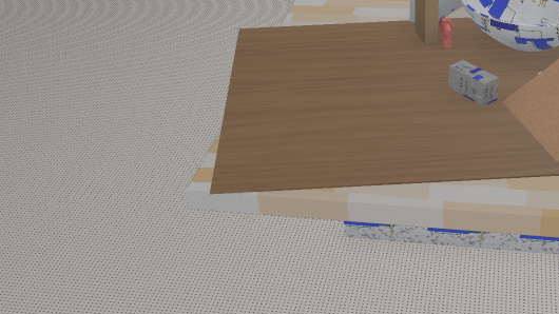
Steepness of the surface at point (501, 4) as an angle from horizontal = 43 degrees
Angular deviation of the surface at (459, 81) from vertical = 0 degrees
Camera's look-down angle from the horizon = 33 degrees
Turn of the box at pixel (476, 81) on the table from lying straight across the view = 57 degrees
